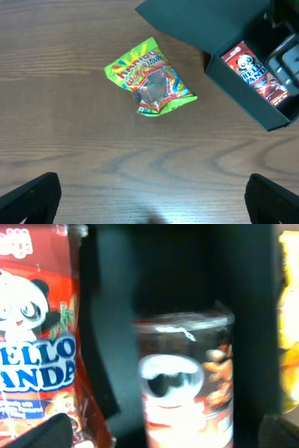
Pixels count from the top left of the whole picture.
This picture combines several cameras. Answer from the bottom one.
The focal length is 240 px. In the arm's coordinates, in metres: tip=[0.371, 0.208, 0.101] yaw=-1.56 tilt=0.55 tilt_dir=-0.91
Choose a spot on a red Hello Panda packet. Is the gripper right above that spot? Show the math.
Red Hello Panda packet: at (15, 353)
Where the gripper would land: (103, 374)
Offset right in the image ≈ -0.056 m
Offset up in the image ≈ 0.028 m
Image right, in the arm's axes = (cos(yaw), sin(yaw)) = (cos(-1.56), sin(-1.56)) = (0.011, -1.000)
Image up, in the arm's axes = (-sin(yaw), cos(yaw)) = (1.000, 0.011)
Move = offset right × image right + offset up × image up = -0.056 × (0.011, -1.000) + 0.028 × (1.000, 0.011) = (0.027, 0.056) m
Target = tip + move = (0.371, 0.208) + (0.027, 0.056) = (0.398, 0.264) m
Length of the move = √(0.027² + 0.056²) = 0.062 m
Lined up (within 0.02 m)? 0.062 ≥ 0.02, so no
